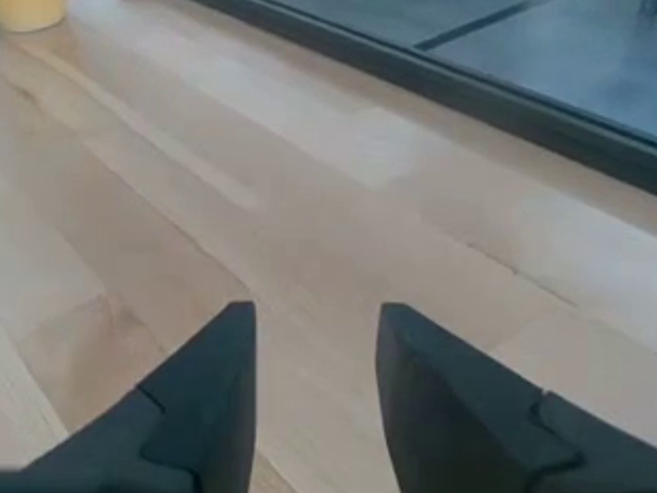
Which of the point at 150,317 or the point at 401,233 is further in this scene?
the point at 401,233

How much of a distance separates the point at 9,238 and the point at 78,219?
3.5cm

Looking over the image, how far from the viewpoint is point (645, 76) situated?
255.6 cm

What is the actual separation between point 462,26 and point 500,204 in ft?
9.001

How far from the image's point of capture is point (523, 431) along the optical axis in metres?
0.069

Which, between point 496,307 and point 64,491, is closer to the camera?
point 64,491

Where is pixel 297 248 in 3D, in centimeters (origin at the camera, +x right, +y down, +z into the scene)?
(-1.6, 0.1, 32.2)

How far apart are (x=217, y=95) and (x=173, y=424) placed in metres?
0.407

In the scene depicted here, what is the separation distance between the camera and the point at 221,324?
3.69 inches

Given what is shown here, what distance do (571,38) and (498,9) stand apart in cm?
39.2

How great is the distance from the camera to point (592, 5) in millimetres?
3088

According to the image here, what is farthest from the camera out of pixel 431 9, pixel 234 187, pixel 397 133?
pixel 431 9

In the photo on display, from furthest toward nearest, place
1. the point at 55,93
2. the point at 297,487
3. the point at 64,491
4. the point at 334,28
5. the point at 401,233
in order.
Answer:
the point at 334,28 > the point at 55,93 > the point at 401,233 > the point at 297,487 > the point at 64,491

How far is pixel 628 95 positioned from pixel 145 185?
242.7cm

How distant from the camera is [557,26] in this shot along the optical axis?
9.555 ft

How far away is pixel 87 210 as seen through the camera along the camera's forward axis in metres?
0.345

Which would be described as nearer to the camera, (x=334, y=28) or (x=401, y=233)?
(x=401, y=233)

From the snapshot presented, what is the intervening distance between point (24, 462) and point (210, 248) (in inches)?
5.11

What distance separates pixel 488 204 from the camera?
0.352 m

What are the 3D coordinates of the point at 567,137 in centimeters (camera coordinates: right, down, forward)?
(12.9, -6.0, 38.6)

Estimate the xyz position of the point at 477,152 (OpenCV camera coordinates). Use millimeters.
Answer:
(82, -53, 393)

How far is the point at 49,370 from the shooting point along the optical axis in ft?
0.852

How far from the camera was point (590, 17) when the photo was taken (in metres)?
2.985
